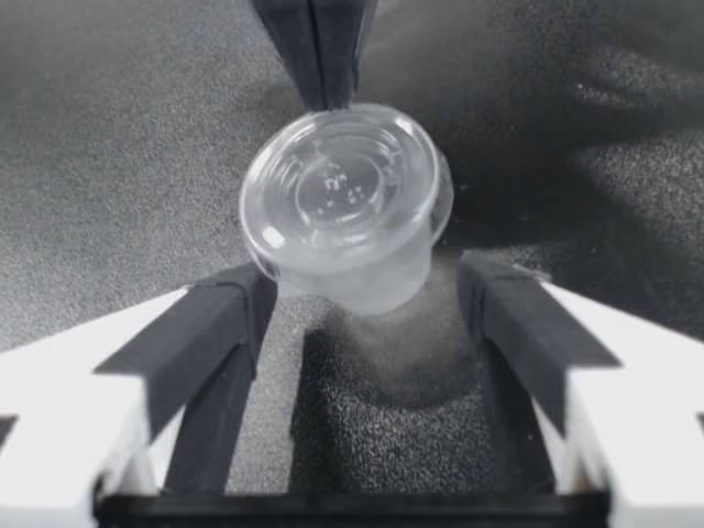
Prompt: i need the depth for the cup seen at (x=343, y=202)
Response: roughly 13.7 cm

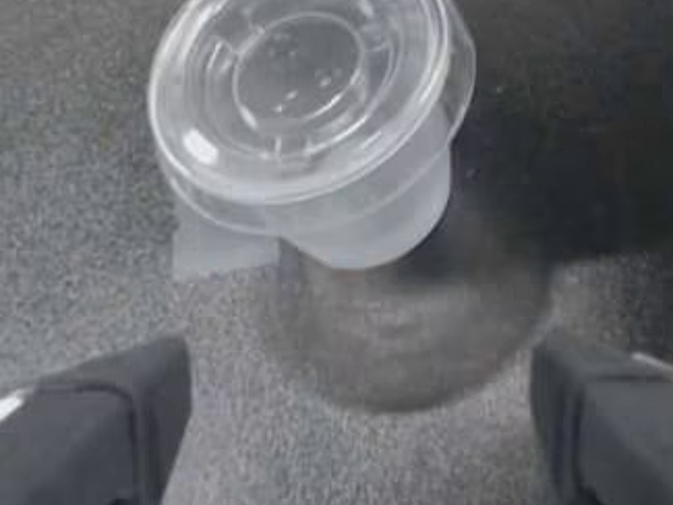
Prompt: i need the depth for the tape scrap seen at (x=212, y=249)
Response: roughly 21.2 cm

